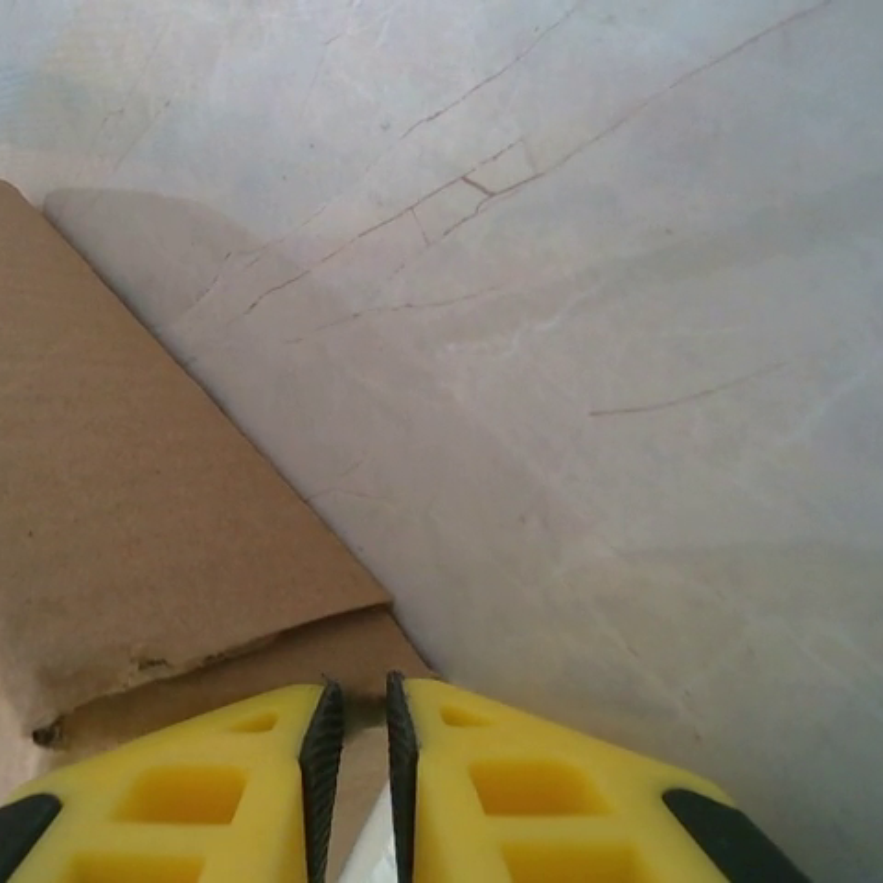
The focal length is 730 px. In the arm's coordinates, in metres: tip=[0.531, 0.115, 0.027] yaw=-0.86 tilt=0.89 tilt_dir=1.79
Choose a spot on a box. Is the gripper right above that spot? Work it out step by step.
Box: pixel (6, 462)
Going straight down, the gripper lands at: (360, 714)
Offset right in the image ≈ -0.042 m
Offset up in the image ≈ 0.032 m
Image right, in the arm's axes = (cos(yaw), sin(yaw)) = (cos(-0.86), sin(-0.86)) = (0.652, -0.758)
Image up, in the arm's axes = (-sin(yaw), cos(yaw)) = (0.758, 0.652)
Move = offset right × image right + offset up × image up = -0.042 × (0.652, -0.758) + 0.032 × (0.758, 0.652) = (-0.003, 0.053) m
New position = tip + move = (0.531, 0.115) + (-0.003, 0.053) = (0.528, 0.168) m
Length of the move = √((-0.003)² + 0.053²) = 0.053 m
Lined up (within 0.02 m)? 0.053 ≥ 0.02, so no
